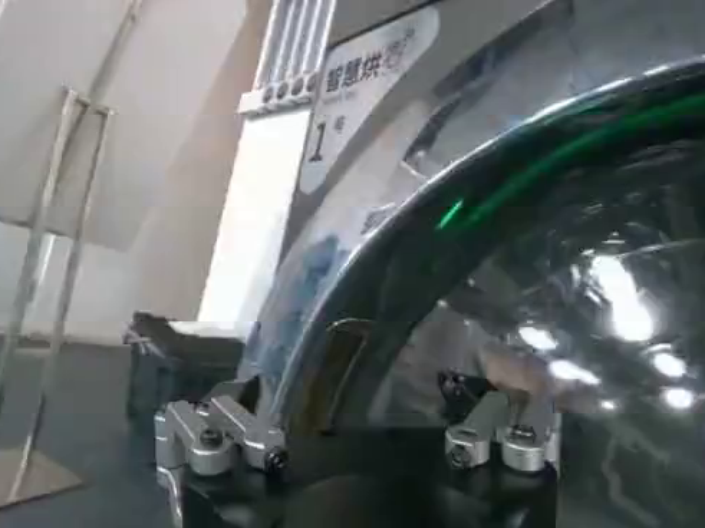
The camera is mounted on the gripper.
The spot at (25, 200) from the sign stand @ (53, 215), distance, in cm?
9.7
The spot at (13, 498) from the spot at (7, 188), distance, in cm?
74.9
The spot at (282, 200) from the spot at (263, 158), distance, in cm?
24.4
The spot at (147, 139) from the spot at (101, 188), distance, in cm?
20.5
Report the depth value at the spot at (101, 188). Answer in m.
1.365
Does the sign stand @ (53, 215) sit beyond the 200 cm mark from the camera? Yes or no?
No.
